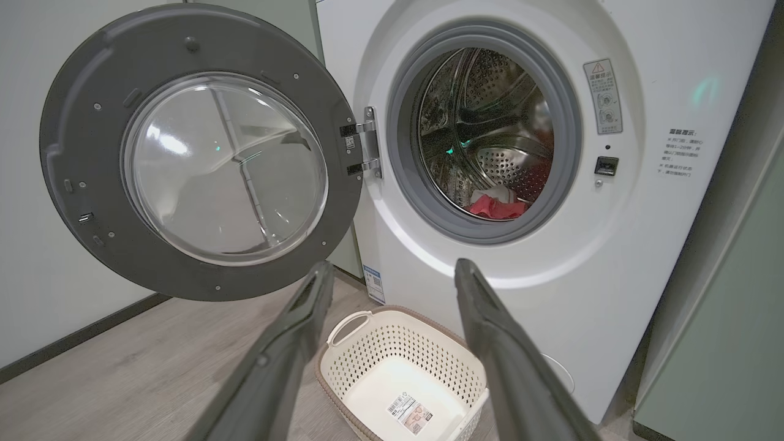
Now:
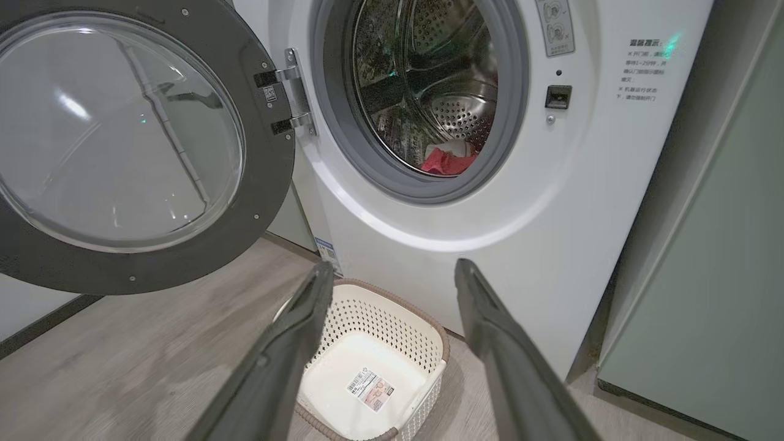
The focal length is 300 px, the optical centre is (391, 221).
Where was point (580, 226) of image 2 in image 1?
[622, 275]
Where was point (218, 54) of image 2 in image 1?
[316, 109]
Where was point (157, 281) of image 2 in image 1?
[236, 292]
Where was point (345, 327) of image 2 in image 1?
[387, 351]
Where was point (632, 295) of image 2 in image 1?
[669, 342]
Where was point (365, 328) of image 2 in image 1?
[405, 354]
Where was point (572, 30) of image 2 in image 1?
[621, 116]
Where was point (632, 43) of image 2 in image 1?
[671, 131]
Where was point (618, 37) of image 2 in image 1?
[660, 125]
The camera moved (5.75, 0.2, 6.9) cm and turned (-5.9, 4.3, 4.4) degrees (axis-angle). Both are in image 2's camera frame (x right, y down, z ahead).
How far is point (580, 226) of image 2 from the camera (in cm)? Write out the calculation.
Match in image 1: (622, 275)
Lens distortion: small
Corrected for the turn = (622, 275) rotated by (5.9, -4.3, -4.4) degrees = (588, 226)
Parallax in x = 588 − 580 = 8 px, too small to triangulate
Estimated depth ≈ 33.7 cm
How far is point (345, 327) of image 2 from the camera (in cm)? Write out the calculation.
Match in image 1: (387, 351)
Lens distortion: small
Corrected for the turn = (387, 351) rotated by (5.9, -4.3, -4.4) degrees = (373, 317)
Parallax in x = 373 − 345 = 28 px
Pixels from centre = 373 − 391 = -18 px
Depth = (focal length × move right − pixels from centre × move ahead) ÷ parallax = (300 × 5.75 − (-18) × 6.9) ÷ 28 = (1725 − (-124.2)) ÷ 28 = 1849.2 ÷ 28 = 66.0 cm
